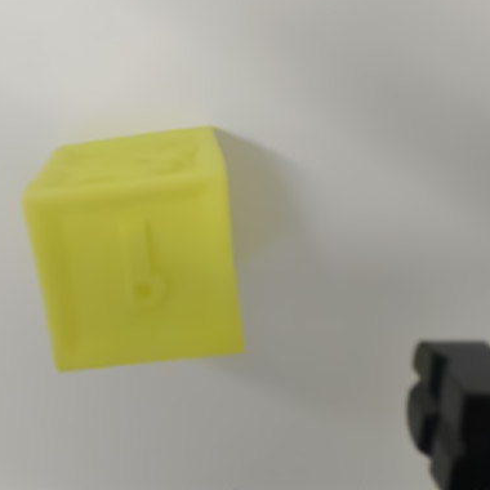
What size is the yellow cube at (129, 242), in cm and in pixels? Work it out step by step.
Real span ≈ 7.0 cm
Edge pixels: (119, 138), (142, 362)
Span in the image = √((142 − 119)² + (362 − 138)²) = 225 px
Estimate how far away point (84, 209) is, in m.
0.17
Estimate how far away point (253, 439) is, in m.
0.25
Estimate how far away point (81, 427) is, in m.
0.25
